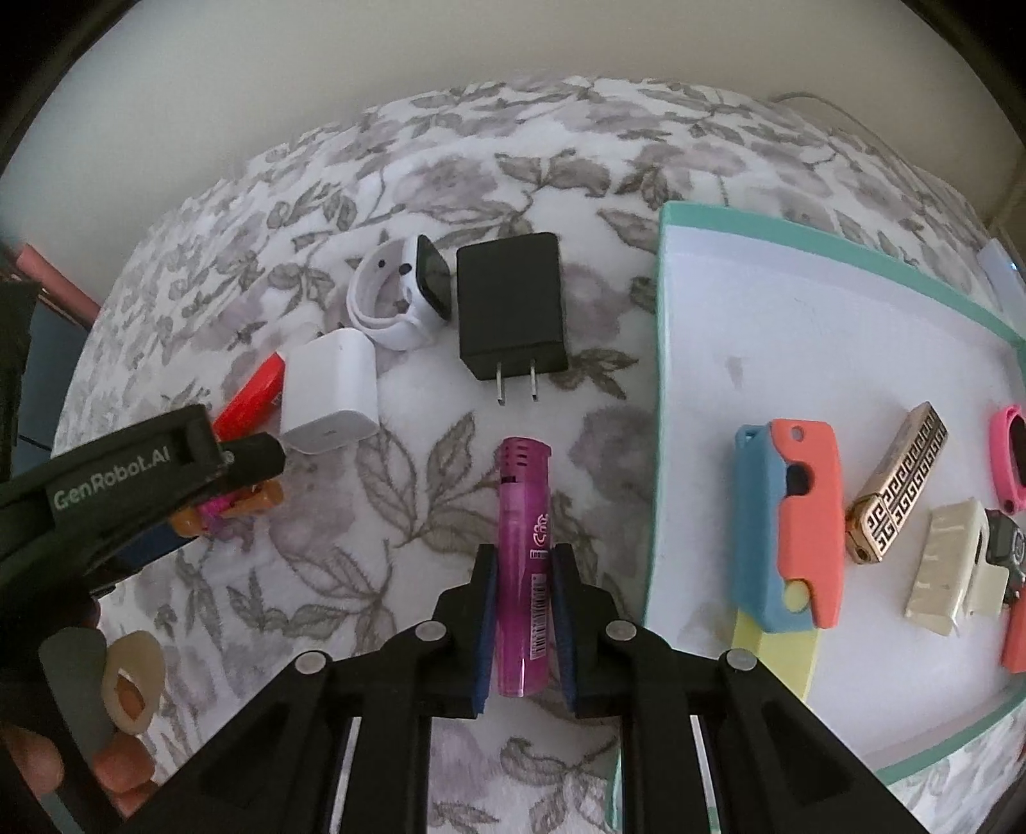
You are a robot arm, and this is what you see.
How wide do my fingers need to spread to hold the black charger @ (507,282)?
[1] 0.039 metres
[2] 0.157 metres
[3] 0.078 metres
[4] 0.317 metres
1

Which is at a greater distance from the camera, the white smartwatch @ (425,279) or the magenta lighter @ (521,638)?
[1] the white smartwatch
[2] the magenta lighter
1

